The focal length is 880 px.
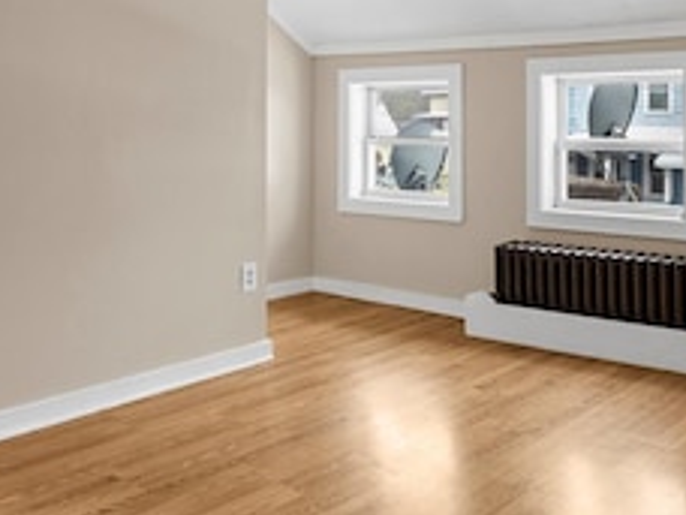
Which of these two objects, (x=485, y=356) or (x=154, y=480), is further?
(x=485, y=356)

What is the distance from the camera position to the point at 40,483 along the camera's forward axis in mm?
3176

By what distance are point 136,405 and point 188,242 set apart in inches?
30.6

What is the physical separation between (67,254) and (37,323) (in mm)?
305

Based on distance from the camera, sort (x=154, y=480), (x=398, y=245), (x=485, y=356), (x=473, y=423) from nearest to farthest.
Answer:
(x=154, y=480), (x=473, y=423), (x=485, y=356), (x=398, y=245)

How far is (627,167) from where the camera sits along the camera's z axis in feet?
17.4

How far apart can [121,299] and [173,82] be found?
102cm

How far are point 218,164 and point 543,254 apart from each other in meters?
2.00

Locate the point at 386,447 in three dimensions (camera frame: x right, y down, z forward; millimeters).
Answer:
(170, 721, 3530)

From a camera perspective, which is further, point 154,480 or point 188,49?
point 188,49

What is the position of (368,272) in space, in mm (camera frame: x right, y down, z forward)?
(184, 85, 6370)

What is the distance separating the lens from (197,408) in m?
3.95

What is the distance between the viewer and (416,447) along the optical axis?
139 inches

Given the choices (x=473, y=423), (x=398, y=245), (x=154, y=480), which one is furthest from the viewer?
(x=398, y=245)

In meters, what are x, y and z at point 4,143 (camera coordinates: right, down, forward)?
(-1.35, -0.47, 3.48)

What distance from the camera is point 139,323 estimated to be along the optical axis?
4.07m

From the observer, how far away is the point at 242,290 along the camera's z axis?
4.53 m

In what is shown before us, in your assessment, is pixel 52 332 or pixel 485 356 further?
pixel 485 356

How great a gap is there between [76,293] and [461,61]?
3093mm

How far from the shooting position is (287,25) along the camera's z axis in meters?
6.23

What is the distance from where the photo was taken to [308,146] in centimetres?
659

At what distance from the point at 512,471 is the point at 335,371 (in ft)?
4.70

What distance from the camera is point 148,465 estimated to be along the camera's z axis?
3.33 meters
